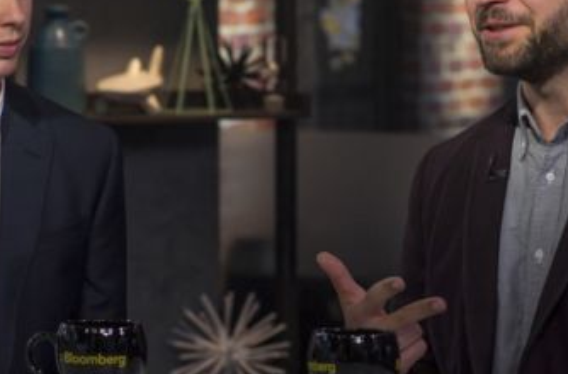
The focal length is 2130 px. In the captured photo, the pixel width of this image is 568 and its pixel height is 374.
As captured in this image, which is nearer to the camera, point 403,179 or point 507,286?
point 507,286

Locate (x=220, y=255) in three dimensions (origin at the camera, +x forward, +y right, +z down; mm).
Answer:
(4963, -148, 160)

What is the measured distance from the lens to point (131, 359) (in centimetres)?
206

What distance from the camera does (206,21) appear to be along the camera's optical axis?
448cm

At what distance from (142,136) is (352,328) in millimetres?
2460

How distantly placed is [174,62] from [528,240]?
2.05 meters

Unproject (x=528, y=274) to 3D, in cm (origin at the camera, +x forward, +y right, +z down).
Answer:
(244, 28, 10)

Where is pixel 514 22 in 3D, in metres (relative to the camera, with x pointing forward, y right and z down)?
(2.44, 0.26, -0.19)

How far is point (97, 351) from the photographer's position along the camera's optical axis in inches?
80.8

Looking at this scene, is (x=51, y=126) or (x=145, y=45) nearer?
(x=51, y=126)

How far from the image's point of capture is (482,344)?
2.45 m

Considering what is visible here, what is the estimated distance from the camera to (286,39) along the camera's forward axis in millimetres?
4453

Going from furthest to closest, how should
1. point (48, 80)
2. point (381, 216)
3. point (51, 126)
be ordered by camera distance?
point (381, 216)
point (48, 80)
point (51, 126)

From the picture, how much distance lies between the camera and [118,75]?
14.2 feet

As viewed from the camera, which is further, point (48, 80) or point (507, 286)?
point (48, 80)

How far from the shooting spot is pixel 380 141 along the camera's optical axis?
557cm

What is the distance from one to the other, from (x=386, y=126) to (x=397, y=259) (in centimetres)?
118

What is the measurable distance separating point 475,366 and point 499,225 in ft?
0.55

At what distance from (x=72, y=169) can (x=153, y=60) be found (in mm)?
1627

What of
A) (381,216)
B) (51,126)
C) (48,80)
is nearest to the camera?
(51,126)

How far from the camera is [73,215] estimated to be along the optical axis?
2695mm

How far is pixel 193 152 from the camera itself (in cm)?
453

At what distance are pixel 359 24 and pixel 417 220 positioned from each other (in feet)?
12.1
